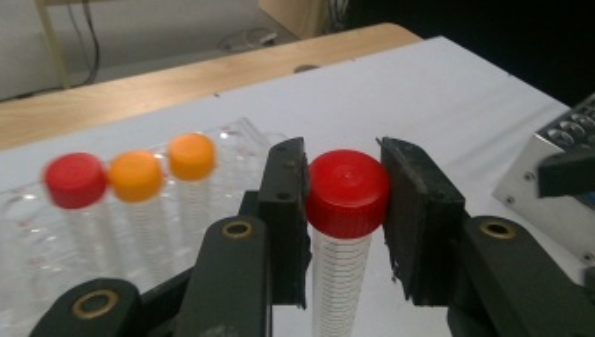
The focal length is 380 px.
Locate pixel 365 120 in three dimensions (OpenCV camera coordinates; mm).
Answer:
(74, -52, 411)

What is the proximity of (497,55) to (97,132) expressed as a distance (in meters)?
1.09

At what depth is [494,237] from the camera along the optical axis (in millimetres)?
68

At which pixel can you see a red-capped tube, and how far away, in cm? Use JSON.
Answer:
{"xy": [343, 253], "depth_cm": 10.6}

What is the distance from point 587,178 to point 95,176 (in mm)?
225

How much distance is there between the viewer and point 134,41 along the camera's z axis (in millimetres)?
1833

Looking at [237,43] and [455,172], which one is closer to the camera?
[455,172]

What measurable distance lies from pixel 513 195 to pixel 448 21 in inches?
40.42

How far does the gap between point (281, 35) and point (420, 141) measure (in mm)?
1821

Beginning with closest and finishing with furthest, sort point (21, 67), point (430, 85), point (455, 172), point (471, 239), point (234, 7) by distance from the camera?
point (471, 239) → point (455, 172) → point (430, 85) → point (21, 67) → point (234, 7)

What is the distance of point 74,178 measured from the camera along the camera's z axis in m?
0.14

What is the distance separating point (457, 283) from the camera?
76 mm

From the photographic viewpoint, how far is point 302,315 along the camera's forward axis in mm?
247

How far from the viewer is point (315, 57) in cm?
53.9

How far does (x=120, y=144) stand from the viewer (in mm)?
336

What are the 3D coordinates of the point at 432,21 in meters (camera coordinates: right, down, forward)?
(0.447, -0.485, 1.243)

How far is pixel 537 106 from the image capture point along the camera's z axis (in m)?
0.48

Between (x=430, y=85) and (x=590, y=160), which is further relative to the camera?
(x=430, y=85)
